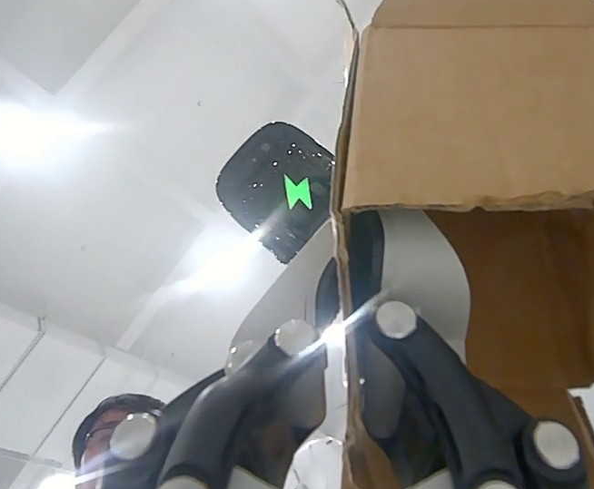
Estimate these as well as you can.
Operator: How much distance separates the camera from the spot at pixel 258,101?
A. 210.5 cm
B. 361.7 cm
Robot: B
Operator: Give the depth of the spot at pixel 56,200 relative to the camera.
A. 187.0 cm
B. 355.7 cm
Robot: B
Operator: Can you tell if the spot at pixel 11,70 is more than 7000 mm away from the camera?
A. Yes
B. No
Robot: B
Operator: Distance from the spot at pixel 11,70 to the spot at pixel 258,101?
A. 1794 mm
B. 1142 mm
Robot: A
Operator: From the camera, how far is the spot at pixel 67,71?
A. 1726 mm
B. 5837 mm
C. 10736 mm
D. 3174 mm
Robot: D
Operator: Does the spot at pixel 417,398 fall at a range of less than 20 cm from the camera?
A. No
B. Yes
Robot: B
